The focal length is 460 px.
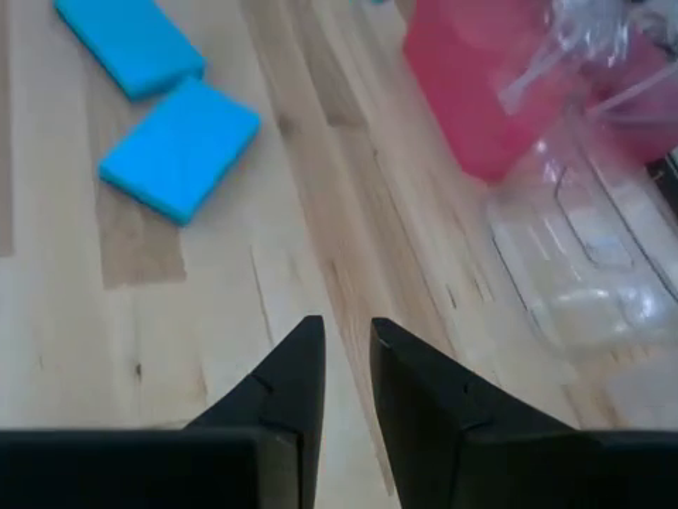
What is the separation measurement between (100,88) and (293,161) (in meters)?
0.15

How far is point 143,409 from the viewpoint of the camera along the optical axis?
0.782ft

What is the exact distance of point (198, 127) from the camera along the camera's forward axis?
1.036ft

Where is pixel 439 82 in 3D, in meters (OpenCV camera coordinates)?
(0.089, -0.153, 0.418)

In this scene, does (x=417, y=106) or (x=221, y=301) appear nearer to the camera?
(x=221, y=301)

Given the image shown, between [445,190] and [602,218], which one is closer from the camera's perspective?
[445,190]

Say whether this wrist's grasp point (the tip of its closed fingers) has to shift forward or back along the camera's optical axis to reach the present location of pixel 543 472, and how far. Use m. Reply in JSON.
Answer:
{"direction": "back", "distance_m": 0.065}

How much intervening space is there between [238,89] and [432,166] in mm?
174

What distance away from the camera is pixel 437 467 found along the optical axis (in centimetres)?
6.8

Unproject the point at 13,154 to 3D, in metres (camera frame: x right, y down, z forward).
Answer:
(-0.207, -0.063, 0.277)

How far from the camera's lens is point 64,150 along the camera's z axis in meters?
0.29

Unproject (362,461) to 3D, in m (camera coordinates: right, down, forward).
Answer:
(0.013, 0.120, 0.266)

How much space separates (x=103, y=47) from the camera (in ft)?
1.06

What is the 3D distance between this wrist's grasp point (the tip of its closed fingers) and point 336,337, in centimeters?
19.0

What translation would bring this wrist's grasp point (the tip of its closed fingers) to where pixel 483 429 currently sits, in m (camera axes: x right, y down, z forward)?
(0.016, 0.003, -0.050)

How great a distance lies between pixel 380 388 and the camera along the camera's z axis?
0.315 ft

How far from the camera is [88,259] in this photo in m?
0.26

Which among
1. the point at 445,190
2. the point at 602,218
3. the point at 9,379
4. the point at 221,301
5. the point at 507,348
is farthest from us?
the point at 602,218

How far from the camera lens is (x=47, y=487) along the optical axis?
3.5 centimetres

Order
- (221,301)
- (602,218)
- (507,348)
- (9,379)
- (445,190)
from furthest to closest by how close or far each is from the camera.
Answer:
(602,218) → (445,190) → (507,348) → (221,301) → (9,379)

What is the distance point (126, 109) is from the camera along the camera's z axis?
321 millimetres

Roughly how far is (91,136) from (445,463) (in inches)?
12.58

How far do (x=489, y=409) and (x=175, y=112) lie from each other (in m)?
0.31

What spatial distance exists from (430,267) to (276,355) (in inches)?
10.88

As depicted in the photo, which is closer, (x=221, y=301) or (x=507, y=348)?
(x=221, y=301)

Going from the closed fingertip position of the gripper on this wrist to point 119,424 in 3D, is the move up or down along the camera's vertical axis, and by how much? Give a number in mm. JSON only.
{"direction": "down", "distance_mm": 70}

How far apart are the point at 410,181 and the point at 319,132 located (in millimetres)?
84
